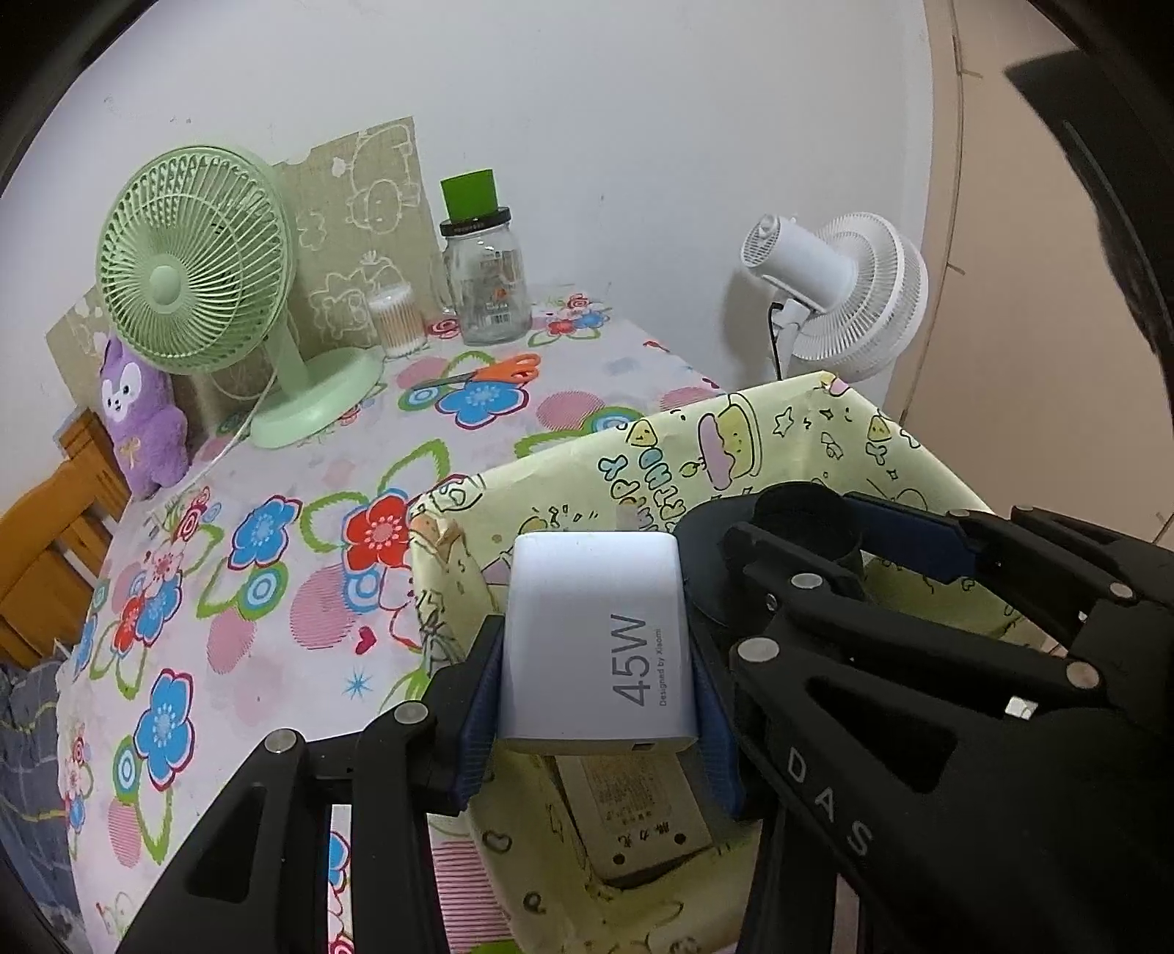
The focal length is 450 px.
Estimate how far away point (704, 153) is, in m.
0.496
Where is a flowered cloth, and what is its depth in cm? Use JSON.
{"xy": [266, 610], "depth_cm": 24.2}
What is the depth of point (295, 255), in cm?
26.6
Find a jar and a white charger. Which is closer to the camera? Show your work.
Jar: pixel (483, 256), depth ≈ 38.4 cm
White charger: pixel (596, 674), depth ≈ 9.7 cm
Depths: 9.7 < 38.4
Closer to the camera: white charger
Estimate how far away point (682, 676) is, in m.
0.097
